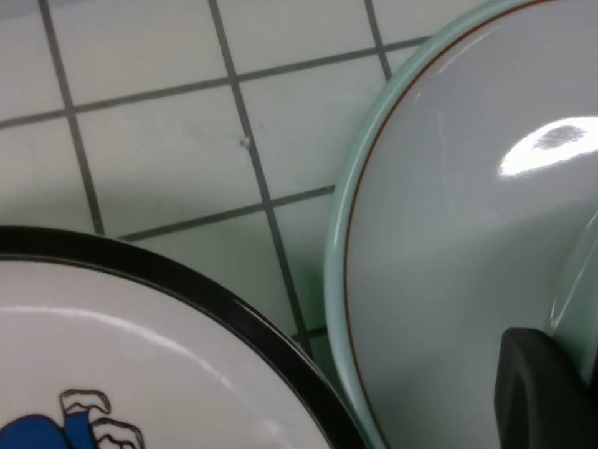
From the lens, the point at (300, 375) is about 0.132 m away.
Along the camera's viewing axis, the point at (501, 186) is 0.163 m out.
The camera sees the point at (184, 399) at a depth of 0.144 m.
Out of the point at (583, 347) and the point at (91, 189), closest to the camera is the point at (583, 347).
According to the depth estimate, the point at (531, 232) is 0.163 m from the camera.
